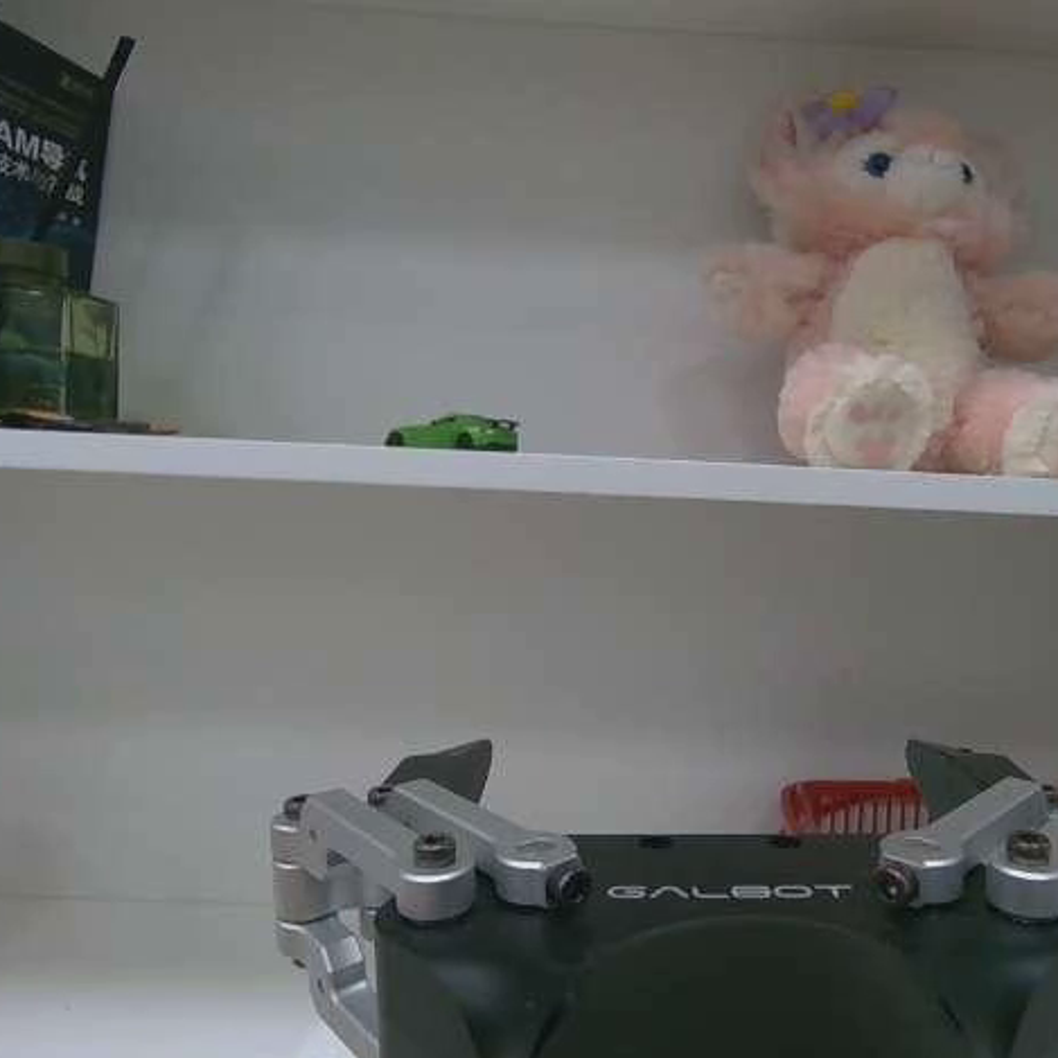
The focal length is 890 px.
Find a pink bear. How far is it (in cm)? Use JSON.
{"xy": [894, 224], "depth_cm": 55.6}
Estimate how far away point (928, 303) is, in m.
0.545
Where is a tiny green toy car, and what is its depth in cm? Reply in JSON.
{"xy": [459, 429], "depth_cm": 50.6}
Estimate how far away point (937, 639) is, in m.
0.688
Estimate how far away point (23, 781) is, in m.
0.668
